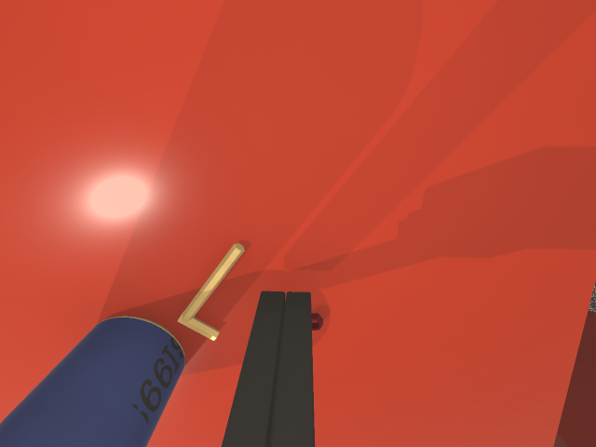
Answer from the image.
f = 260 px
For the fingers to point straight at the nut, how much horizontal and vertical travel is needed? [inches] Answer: right 0.8 in, down 1.1 in
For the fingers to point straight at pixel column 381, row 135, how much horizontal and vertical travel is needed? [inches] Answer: right 1.8 in, up 3.4 in
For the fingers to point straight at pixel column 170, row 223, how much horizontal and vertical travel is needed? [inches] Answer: left 2.5 in, up 1.6 in
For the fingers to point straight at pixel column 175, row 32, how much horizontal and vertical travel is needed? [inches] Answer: left 1.8 in, up 5.0 in
